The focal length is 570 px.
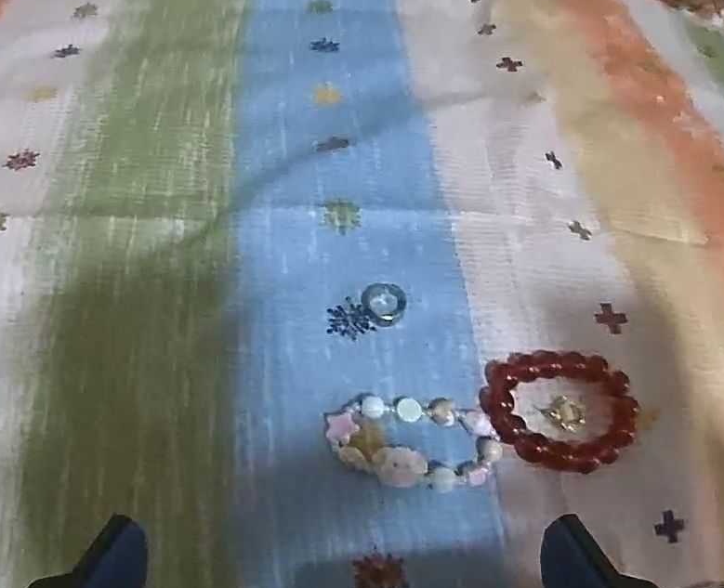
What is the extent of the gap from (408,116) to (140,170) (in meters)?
0.167

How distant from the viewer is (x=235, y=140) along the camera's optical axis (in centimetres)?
32.2

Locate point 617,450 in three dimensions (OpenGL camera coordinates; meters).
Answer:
(0.123, -0.071, -0.247)

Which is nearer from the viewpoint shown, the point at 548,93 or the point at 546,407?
the point at 546,407

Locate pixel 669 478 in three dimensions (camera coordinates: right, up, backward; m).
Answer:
(0.153, -0.086, -0.242)

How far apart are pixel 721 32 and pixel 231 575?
0.844m

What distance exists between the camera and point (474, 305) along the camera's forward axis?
0.281 m

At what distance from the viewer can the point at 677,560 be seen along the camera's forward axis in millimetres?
219

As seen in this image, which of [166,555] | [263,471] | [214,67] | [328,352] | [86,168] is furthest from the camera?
[214,67]

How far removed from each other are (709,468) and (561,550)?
21.2 cm

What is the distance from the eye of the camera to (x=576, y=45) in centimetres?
47.4

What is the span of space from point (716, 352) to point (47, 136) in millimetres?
422

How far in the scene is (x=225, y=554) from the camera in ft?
0.638

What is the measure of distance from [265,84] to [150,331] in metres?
0.192

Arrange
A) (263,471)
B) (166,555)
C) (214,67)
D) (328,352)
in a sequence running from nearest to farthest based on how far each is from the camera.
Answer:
1. (166,555)
2. (263,471)
3. (328,352)
4. (214,67)

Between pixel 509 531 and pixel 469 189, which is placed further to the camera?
pixel 469 189

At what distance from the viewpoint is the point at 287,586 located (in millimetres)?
192

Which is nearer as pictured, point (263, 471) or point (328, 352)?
point (263, 471)

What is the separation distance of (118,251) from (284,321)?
0.092 metres

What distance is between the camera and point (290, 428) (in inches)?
9.07

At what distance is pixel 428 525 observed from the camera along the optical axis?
21.7 centimetres

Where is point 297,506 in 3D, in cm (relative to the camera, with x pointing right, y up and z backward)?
(-2.5, -8.3, -21.2)

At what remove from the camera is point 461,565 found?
0.686 ft
